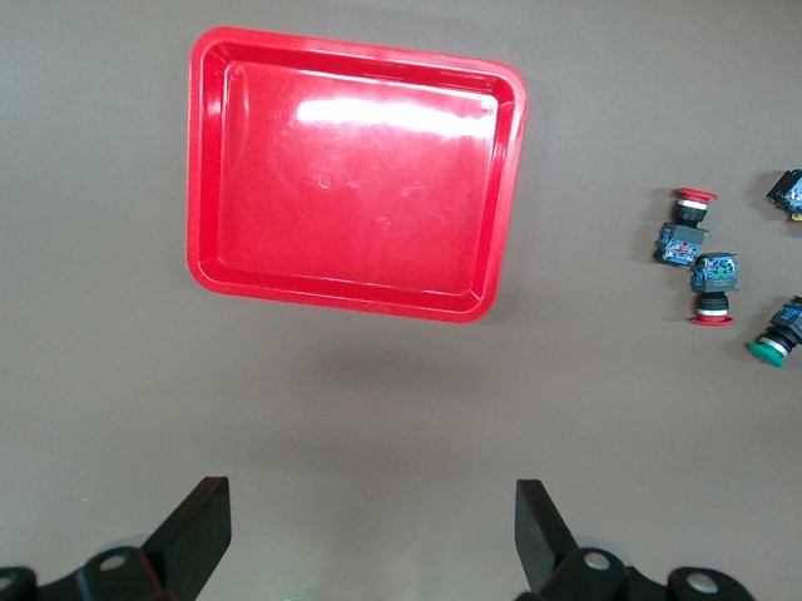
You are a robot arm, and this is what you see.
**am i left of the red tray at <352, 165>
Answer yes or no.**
no

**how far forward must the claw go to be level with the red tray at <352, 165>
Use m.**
0.370 m

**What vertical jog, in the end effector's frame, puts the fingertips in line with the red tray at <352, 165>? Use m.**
up 0.180 m

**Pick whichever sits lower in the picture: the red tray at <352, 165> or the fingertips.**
the fingertips

